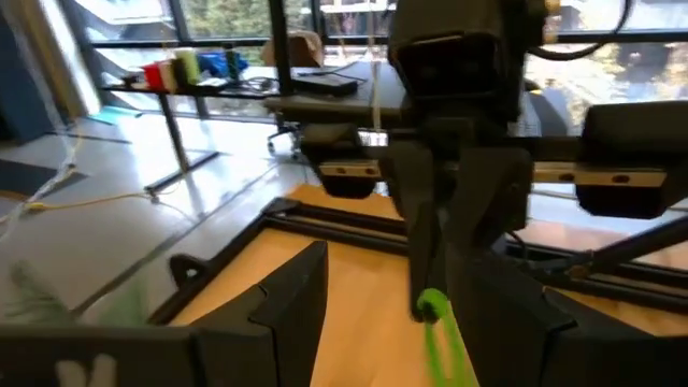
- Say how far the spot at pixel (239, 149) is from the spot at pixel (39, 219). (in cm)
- Just about 160.7 cm.
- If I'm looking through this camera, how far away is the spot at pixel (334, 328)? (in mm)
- Approximately 460 mm.
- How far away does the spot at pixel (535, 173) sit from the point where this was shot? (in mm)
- 169 mm from the camera.
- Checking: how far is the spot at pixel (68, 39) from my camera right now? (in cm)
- Roughly 405.5 cm from the viewpoint.
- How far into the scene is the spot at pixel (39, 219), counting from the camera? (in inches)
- Somewhere near 96.7 in.
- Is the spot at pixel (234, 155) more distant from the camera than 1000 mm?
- Yes.
